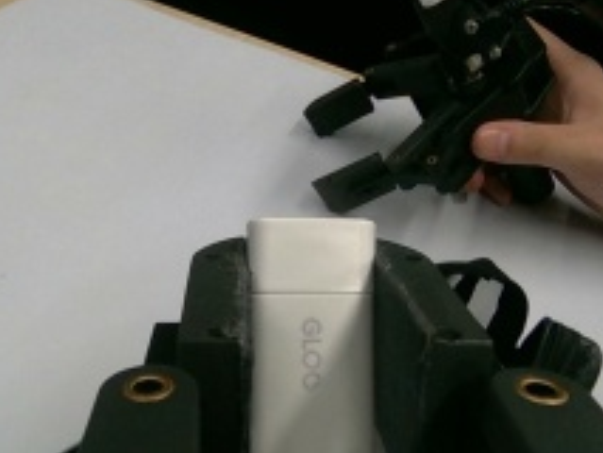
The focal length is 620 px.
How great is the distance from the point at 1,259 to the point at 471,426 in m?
0.256

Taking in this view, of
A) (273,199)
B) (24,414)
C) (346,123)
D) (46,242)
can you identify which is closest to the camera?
(24,414)

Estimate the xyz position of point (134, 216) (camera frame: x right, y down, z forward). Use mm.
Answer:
(-87, -5, 314)

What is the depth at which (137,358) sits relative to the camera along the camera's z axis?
9.96 inches

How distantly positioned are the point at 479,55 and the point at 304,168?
116 millimetres

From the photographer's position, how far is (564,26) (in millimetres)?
531

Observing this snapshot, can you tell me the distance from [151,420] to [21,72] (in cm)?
38.4

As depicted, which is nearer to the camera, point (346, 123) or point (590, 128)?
point (590, 128)

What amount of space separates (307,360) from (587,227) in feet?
1.125

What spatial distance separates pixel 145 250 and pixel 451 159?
0.158 m

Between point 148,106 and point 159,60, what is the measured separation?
59mm

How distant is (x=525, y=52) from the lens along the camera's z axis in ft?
1.035

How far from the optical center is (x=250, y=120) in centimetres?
40.2

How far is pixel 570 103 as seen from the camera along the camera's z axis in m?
0.342

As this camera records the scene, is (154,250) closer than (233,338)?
No

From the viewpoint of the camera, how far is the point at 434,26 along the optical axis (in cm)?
30.6

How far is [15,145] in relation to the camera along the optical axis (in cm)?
33.6

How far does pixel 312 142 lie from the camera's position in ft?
1.303

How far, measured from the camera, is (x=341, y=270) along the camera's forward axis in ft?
0.326

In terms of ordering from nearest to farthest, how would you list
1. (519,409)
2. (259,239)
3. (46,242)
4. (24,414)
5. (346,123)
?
(519,409), (259,239), (24,414), (46,242), (346,123)

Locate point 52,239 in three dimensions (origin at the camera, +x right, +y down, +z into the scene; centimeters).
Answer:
(-12.2, 0.6, 29.1)

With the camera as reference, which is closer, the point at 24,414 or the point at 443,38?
the point at 24,414

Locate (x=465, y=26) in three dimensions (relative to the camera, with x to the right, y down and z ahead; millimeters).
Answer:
(75, -93, 296)
